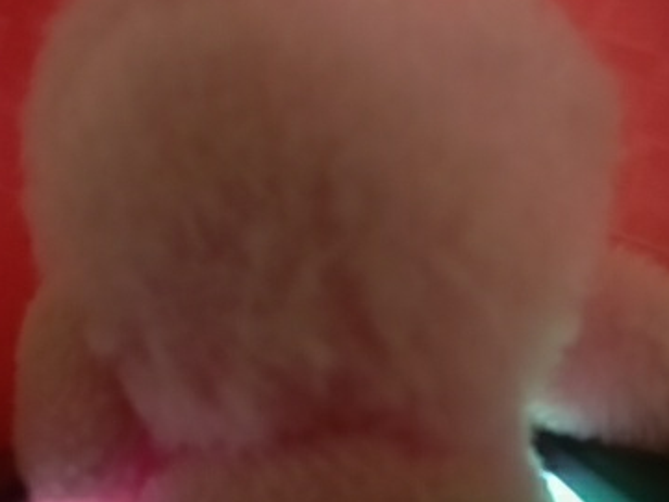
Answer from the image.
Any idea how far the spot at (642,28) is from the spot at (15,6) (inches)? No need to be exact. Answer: Around 3 inches, point to point.
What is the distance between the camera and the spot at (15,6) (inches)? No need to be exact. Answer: The spot at (15,6) sits about 3 inches away.
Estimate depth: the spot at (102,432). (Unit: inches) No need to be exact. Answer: Somewhere near 2 inches.
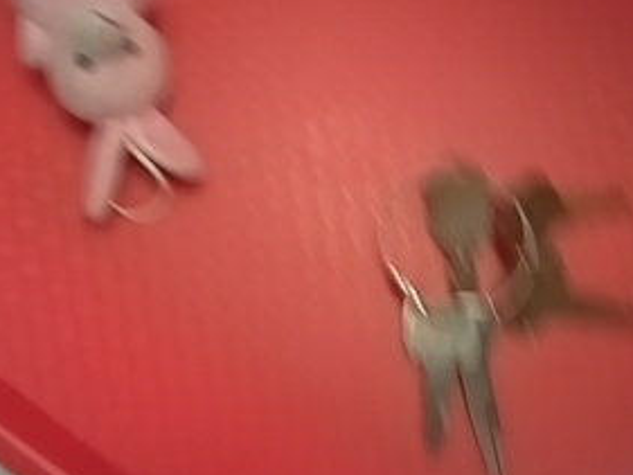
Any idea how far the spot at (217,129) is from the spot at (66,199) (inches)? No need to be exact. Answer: Around 2 inches, point to point.
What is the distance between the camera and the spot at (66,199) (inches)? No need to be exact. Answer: The spot at (66,199) sits about 10 inches away.
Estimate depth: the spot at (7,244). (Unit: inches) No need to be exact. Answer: Somewhere near 10 inches.
